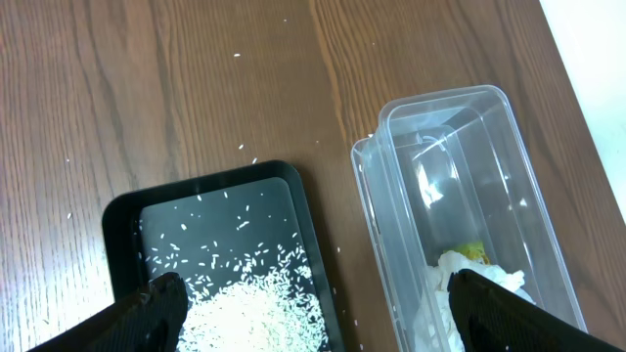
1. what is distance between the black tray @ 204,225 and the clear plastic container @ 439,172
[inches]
11.0 inches
